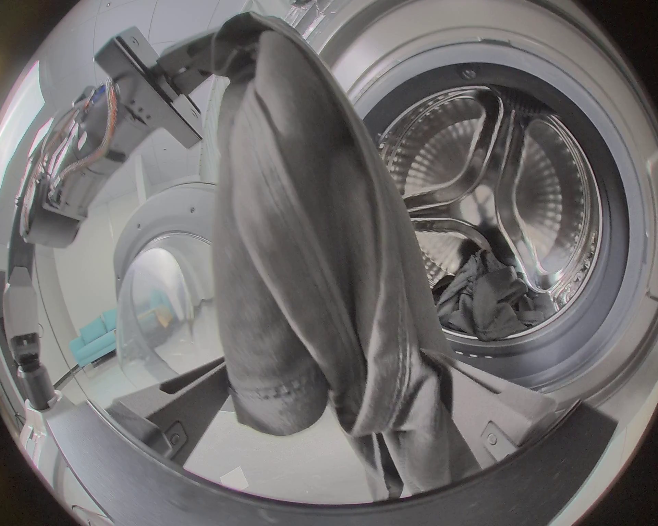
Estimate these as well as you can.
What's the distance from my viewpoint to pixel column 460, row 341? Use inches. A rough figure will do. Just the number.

8

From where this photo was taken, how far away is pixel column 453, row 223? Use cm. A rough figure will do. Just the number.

34

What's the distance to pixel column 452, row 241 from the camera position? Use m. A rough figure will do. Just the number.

0.37

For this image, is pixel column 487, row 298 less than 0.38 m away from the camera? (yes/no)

yes

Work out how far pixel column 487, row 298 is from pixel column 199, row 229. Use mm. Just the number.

421

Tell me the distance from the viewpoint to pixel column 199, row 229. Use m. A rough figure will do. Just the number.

0.23

